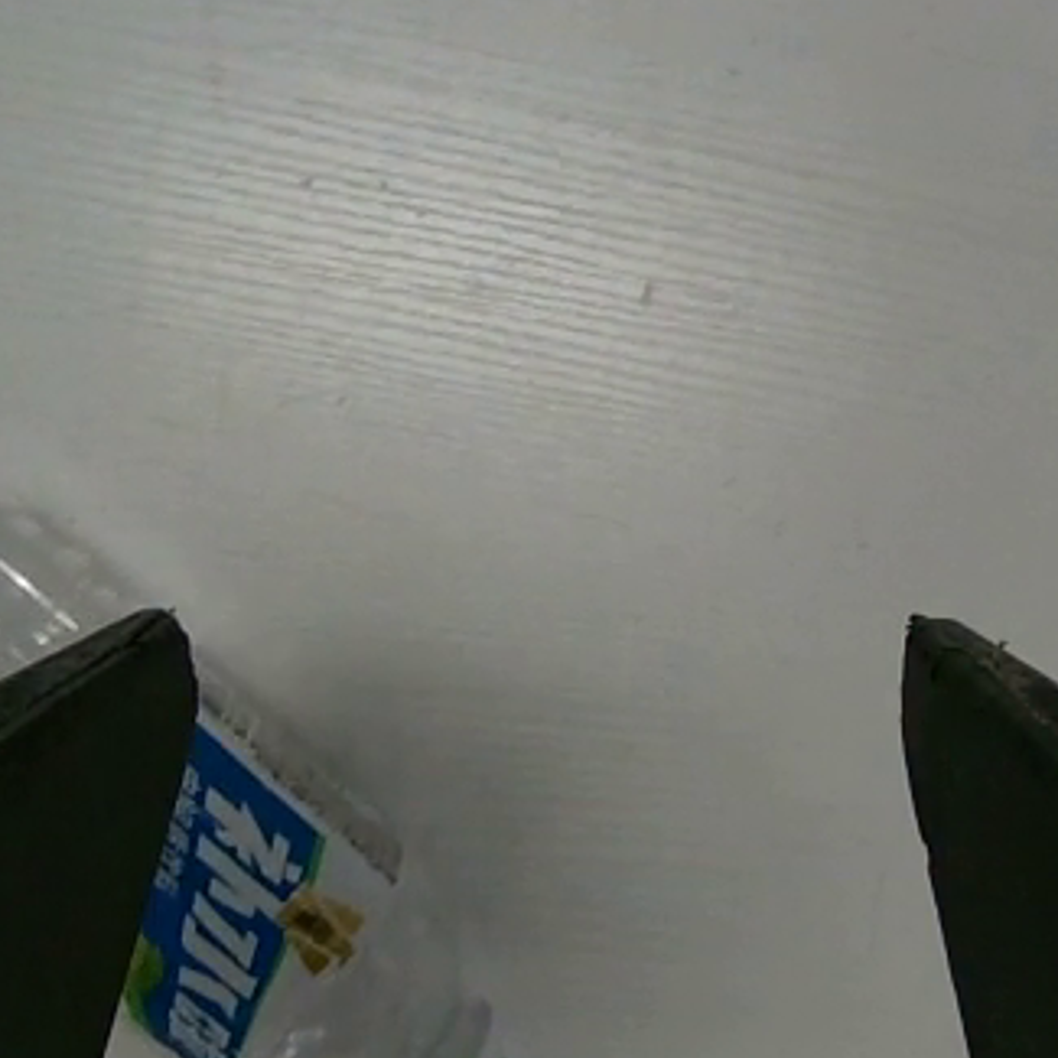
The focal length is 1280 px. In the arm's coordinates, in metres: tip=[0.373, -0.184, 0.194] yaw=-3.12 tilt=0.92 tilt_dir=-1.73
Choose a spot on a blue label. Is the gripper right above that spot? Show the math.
Blue label: pixel (239, 844)
Spot straight below the gripper: (414, 575)
Error right in the image ≈ -0.040 m
Error up in the image ≈ -0.052 m
Image right, in the arm's axes = (cos(yaw), sin(yaw)) = (cos(-3.12), sin(-3.12)) = (-1.000, -0.022)
Image up, in the arm's axes = (-sin(yaw), cos(yaw)) = (0.022, -1.000)
Move = error right × image right + error up × image up = -0.040 × (-1.000, -0.022) + (-0.052) × (0.022, -1.000) = (0.039, 0.053) m
Target = tip + move = (0.373, -0.184) + (0.039, 0.053) = (0.412, -0.131) m
Distance to move = √(0.039² + 0.053²) = 0.066 m
Lined up (within 0.02 m)? 0.066 ≥ 0.02, so no
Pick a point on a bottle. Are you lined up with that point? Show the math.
Bottle: pixel (297, 961)
Spot straight below the gripper: (414, 575)
Error right in the image ≈ -0.028 m
Error up in the image ≈ -0.076 m
Image right, in the arm's axes = (cos(yaw), sin(yaw)) = (cos(-3.12), sin(-3.12)) = (-1.000, -0.022)
Image up, in the arm's axes = (-sin(yaw), cos(yaw)) = (0.022, -1.000)
Move = error right × image right + error up × image up = -0.028 × (-1.000, -0.022) + (-0.076) × (0.022, -1.000) = (0.026, 0.077) m
Target = tip + move = (0.373, -0.184) + (0.026, 0.077) = (0.399, -0.107) m
Distance to move = √(0.026² + 0.077²) = 0.081 m
Lined up (within 0.02 m)? 0.081 ≥ 0.02, so no
